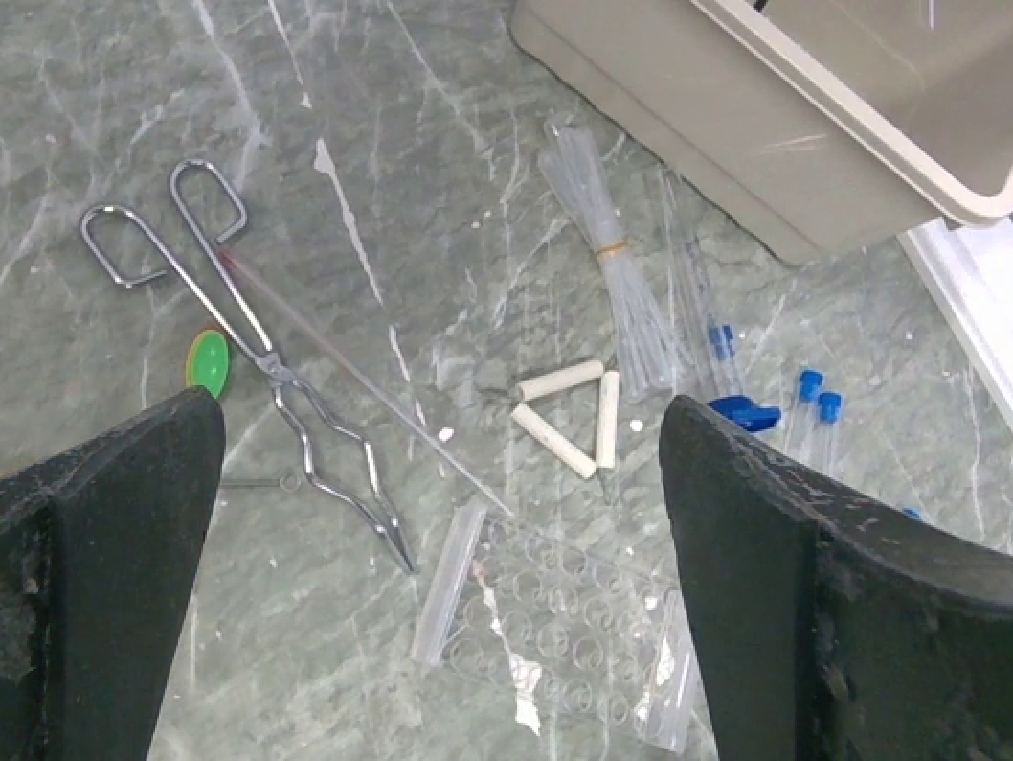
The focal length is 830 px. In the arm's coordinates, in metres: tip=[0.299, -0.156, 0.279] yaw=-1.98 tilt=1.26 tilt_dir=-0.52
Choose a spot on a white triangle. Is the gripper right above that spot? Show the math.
White triangle: at (569, 413)
Where the gripper would land: (279, 535)
Gap right in the picture ~ 0.151 m
Gap up in the picture ~ 0.072 m
Picture right, in the arm's axes = (cos(yaw), sin(yaw)) = (cos(-1.98), sin(-1.98)) = (-0.398, -0.917)
Picture up, in the arm's axes = (-sin(yaw), cos(yaw)) = (0.917, -0.398)
Move = gap right * picture right + gap up * picture up = 0.151 * (-0.398, -0.917) + 0.072 * (0.917, -0.398) = (0.006, -0.167) m
Goal = tip + move = (0.299, -0.156) + (0.006, -0.167) = (0.305, -0.323) m
Length of the move = sqrt(0.006**2 + (-0.167)**2) = 0.167 m
Lined up (within 0.02 m)? 0.167 >= 0.02, so no
